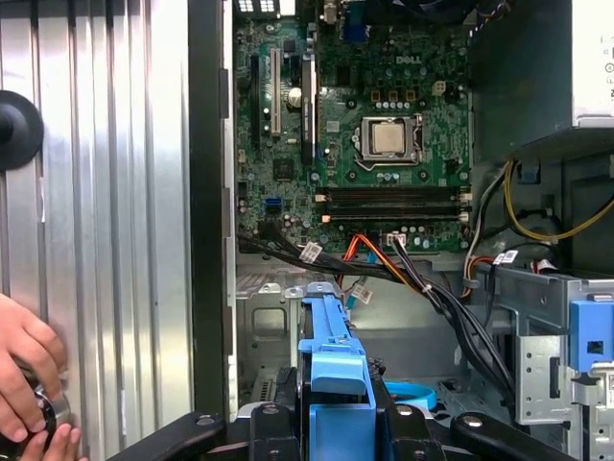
The distance between the lens and pixel x=219, y=342 is 0.238 metres.
The distance between the lens and the blue bracket at x=333, y=358 is 0.124 metres.
The distance between the lens and pixel x=153, y=61 is 0.407 metres.
The distance between the lens and pixel x=73, y=197 is 0.408 metres.
The distance between the lens and pixel x=484, y=61 is 0.382 metres.
The distance between the lens and pixel x=415, y=35 is 0.396 metres.
